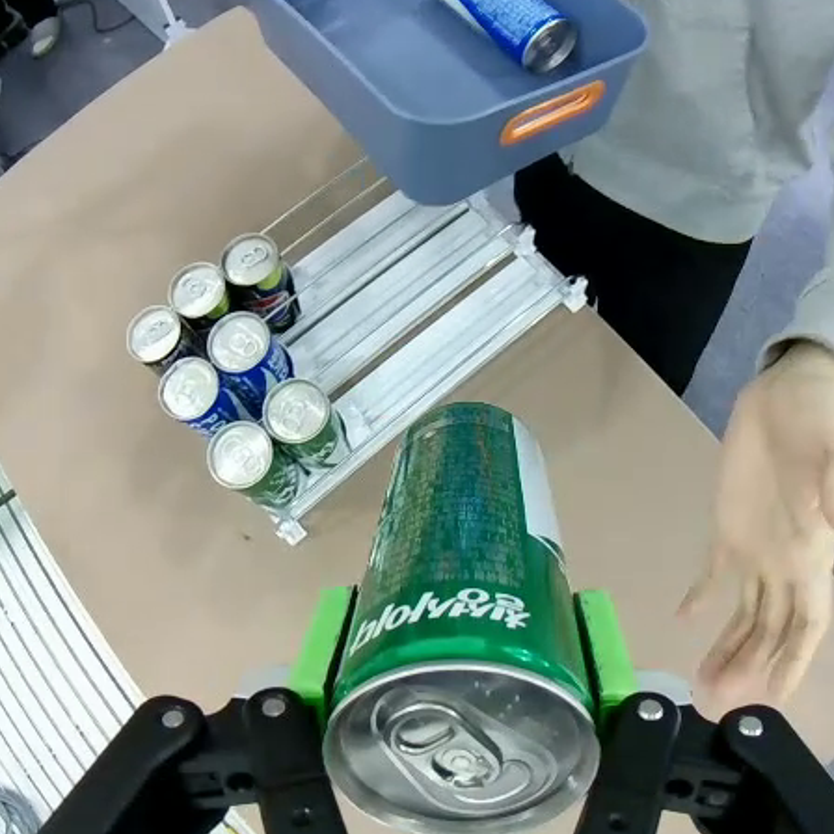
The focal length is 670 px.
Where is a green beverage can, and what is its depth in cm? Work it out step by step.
Location: (244, 460)
Edge pixels: (232, 488), (274, 446)
Size in pixels = sqrt((274 - 232)^2 + (488 - 446)^2) = 59 px
Physical size: about 4.6 cm
Distance from the camera = focal length * physical size / size in pixels = 670 * 4.6 / 59 = 52.2 cm
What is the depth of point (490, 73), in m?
0.453
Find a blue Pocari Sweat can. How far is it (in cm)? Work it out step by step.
Location: (254, 362)
Edge pixels: (223, 383), (276, 339)
Size in pixels = sqrt((276 - 223)^2 + (383 - 339)^2) = 69 px
Physical size: about 5.5 cm
Distance from the camera = focal length * physical size / size in pixels = 670 * 5.5 / 69 = 53.4 cm
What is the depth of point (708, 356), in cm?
160.1
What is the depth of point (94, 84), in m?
1.778
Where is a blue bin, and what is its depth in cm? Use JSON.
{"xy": [451, 133], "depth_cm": 35.8}
